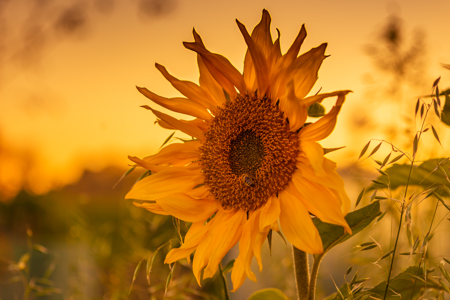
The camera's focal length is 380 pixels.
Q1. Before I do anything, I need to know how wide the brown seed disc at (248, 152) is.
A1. 106 millimetres

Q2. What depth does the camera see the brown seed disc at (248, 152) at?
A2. 363 millimetres

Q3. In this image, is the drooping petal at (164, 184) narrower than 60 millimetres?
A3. yep

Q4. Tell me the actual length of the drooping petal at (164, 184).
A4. 77 millimetres

